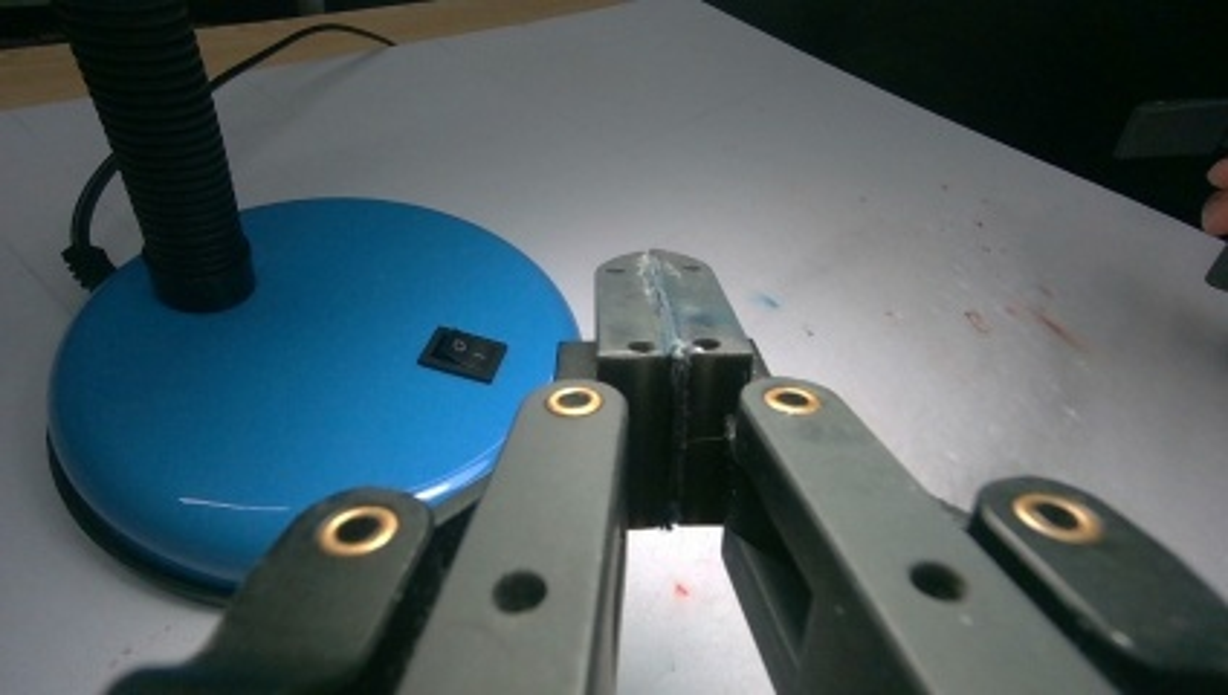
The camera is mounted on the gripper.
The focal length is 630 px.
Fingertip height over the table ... 3.5 inches
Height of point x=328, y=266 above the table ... 1.0 inches
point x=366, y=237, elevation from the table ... 1.0 inches
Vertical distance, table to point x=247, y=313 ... 1.0 inches
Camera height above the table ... 6.3 inches
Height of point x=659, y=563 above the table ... 0.0 inches
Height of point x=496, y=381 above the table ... 0.9 inches
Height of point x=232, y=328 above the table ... 1.0 inches
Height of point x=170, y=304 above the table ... 1.0 inches
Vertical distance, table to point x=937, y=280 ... 0.0 inches
